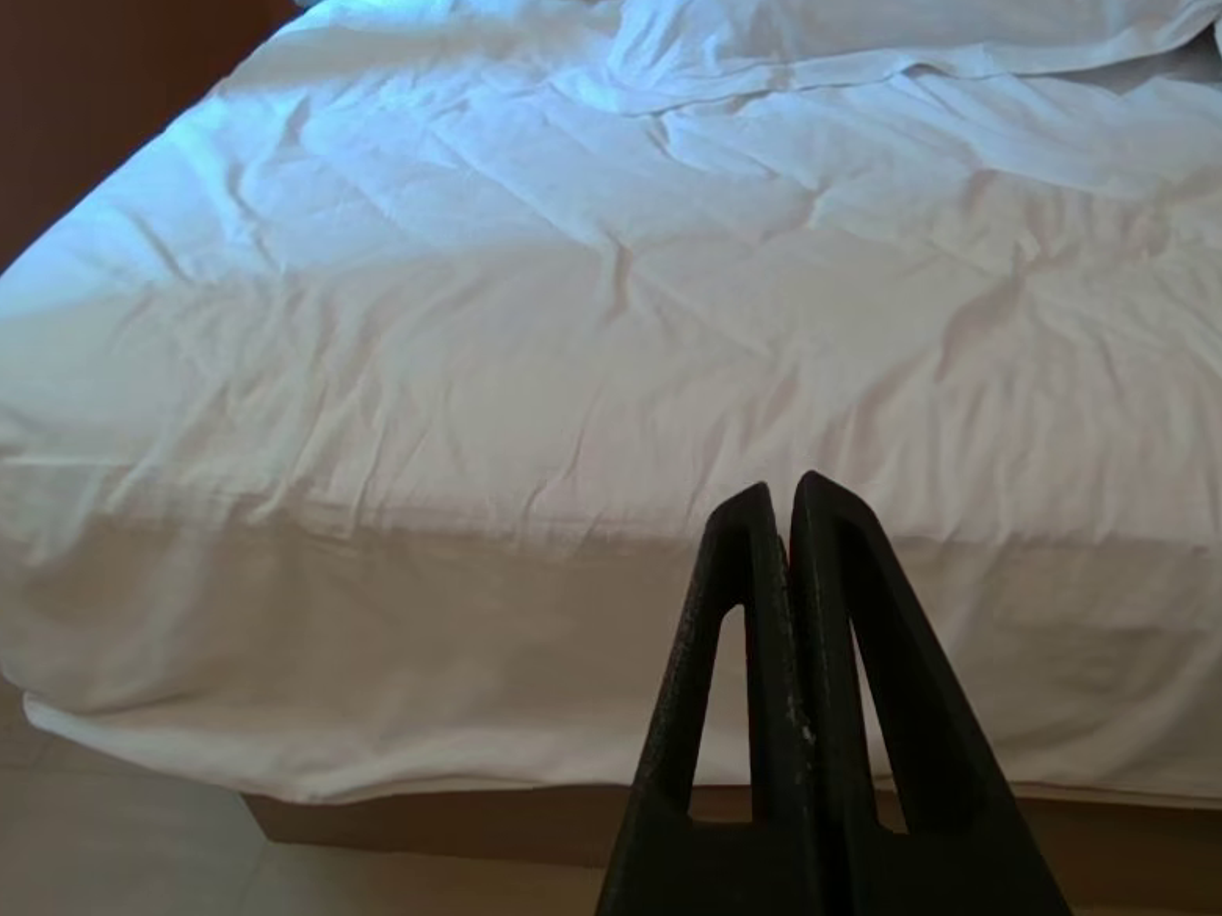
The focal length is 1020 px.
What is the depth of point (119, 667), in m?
0.779
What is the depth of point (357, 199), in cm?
89.8
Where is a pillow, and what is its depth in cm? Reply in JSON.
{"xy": [716, 39], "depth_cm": 107.2}
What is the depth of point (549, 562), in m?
0.658
